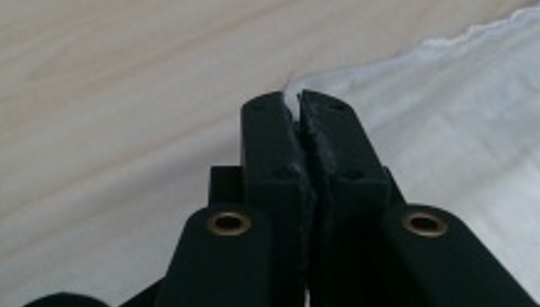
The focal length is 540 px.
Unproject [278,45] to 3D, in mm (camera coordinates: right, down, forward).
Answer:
(3, -44, 219)

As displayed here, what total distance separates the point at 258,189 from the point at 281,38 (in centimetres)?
14.9

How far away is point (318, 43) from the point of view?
0.221 m

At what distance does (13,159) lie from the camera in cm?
18.5

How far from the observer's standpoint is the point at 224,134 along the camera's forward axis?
19.6 centimetres

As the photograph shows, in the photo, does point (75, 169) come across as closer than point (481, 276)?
No

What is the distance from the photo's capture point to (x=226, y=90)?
20.6 cm

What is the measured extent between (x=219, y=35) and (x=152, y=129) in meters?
0.051

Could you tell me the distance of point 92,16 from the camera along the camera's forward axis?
0.715 feet

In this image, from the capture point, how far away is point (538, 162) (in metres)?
0.202

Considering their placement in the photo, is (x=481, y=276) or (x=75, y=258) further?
(x=75, y=258)

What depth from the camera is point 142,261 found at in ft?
0.565

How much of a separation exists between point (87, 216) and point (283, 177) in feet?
0.374

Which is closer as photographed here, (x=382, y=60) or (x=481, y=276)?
(x=481, y=276)

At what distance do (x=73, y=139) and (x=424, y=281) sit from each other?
0.155 meters

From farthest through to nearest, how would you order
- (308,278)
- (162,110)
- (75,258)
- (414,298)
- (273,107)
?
(162,110) → (75,258) → (273,107) → (308,278) → (414,298)

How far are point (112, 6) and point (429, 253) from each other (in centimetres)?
19.1

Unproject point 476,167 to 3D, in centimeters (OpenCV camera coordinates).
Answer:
(7.4, 0.5, 19.8)

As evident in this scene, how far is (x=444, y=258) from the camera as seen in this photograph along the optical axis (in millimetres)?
68

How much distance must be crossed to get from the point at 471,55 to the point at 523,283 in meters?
0.092

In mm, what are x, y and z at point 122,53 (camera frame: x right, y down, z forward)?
(-59, -40, 210)

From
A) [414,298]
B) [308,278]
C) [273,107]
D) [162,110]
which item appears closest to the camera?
[414,298]

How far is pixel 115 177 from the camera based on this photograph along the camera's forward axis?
185 mm
